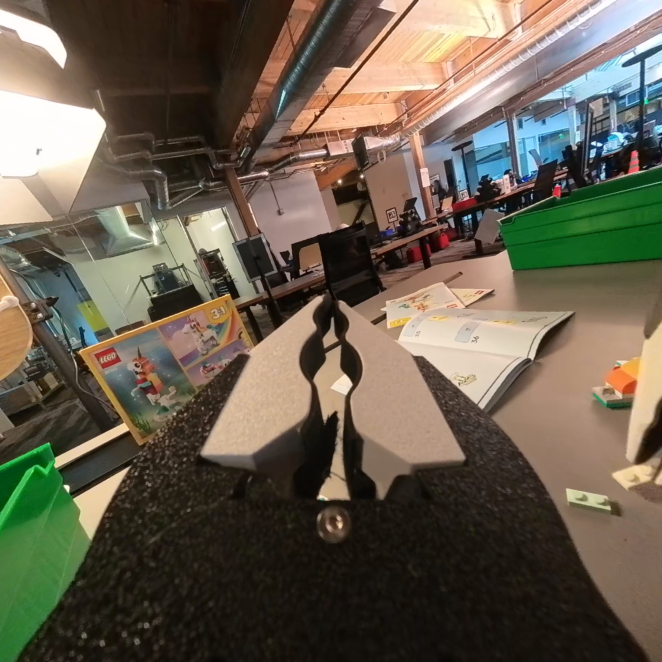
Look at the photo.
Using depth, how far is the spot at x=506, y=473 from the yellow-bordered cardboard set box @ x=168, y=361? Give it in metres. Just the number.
0.41
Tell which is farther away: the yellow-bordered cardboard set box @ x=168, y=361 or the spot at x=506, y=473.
yellow-bordered cardboard set box @ x=168, y=361
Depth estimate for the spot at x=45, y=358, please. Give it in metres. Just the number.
4.81
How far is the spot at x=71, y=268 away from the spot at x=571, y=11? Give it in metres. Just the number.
8.81
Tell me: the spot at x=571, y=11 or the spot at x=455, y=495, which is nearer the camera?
spot at x=455, y=495
